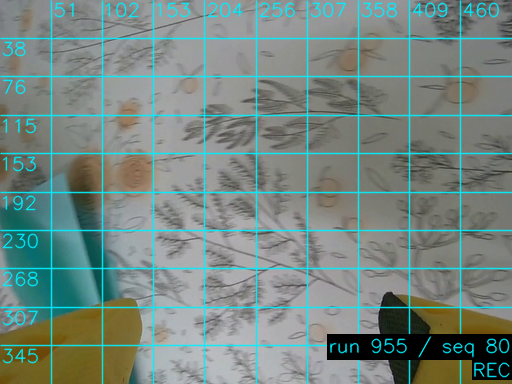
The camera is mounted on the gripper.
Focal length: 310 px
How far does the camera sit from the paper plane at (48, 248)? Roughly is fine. It's 202 millimetres away.
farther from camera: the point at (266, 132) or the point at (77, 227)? The point at (77, 227) is deeper.
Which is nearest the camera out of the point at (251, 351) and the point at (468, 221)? The point at (468, 221) is nearer.
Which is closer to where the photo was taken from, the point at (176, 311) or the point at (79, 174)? The point at (176, 311), it seems.
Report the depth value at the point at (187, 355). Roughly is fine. 178 millimetres.
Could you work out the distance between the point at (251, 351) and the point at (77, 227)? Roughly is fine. Estimated: 127 millimetres.
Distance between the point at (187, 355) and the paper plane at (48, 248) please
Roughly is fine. Approximately 115 millimetres.
